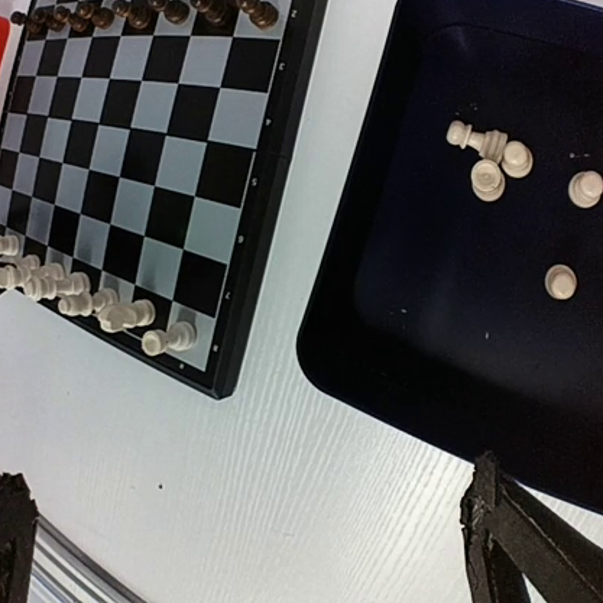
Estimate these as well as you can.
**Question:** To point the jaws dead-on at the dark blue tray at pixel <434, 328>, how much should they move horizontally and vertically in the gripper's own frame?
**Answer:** 9.3 cm right / 4.6 cm down

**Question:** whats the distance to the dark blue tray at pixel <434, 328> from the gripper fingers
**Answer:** Roughly 16.6 cm

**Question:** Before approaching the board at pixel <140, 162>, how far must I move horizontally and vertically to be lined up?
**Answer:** 6.4 cm left / 0.6 cm up

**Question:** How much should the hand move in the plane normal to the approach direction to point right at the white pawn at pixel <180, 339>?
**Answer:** 3.6 cm left / 7.7 cm down

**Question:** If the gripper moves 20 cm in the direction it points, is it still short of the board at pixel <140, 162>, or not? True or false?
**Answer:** True

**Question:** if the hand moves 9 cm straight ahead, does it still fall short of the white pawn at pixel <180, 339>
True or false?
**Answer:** True

